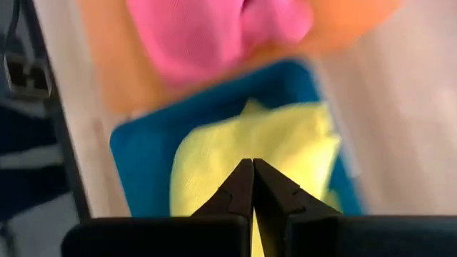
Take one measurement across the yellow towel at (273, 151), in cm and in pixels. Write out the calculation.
True size ≈ 14.5 cm
Edges: (173, 164), (338, 143)
Apparent size = √((338 − 173)² + (164 − 143)²) = 166 px
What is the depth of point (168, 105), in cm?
21.2
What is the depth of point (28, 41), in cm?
30.7
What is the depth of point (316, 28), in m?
0.235
